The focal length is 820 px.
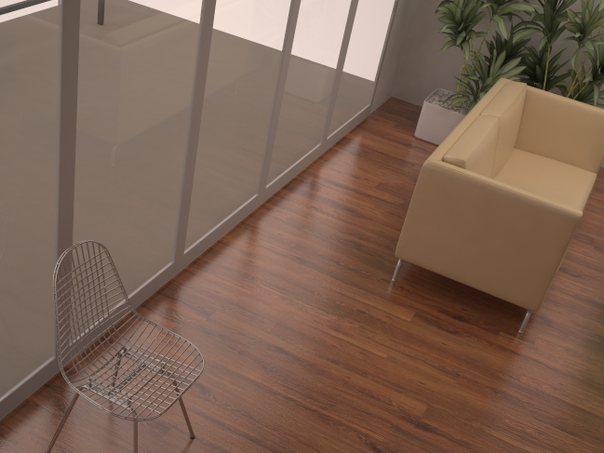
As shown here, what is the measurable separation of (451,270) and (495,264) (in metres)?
0.25

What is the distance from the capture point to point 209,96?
4.17 metres

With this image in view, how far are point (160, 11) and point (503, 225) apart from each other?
2.18 m

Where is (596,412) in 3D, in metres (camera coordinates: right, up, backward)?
(1.51, -0.96, -4.27)

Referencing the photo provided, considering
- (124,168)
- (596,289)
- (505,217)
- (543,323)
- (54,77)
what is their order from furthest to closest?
(596,289) > (543,323) > (505,217) > (124,168) > (54,77)

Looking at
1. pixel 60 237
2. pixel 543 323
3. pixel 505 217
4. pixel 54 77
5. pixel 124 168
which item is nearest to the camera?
pixel 54 77

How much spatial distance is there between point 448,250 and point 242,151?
4.30 ft

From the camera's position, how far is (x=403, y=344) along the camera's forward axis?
4448mm

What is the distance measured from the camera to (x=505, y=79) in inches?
237

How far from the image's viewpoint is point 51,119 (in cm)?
302

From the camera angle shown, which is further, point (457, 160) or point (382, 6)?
point (382, 6)

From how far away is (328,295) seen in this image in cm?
472

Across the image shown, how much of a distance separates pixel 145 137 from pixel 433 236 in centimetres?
183

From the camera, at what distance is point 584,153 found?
19.4 ft

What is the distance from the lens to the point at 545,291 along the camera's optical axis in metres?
4.60

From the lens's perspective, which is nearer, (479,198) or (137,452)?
(137,452)

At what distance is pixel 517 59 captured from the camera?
6389mm

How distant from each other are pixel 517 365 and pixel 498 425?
0.55 meters

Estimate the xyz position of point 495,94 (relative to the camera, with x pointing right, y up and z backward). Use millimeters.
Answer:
(1285, 872, -5698)

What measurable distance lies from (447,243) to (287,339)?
1.11 meters

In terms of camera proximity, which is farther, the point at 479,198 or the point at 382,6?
the point at 382,6

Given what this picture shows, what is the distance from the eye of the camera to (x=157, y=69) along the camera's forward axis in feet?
11.8

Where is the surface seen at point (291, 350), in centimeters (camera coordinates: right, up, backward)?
(-5, -64, -422)
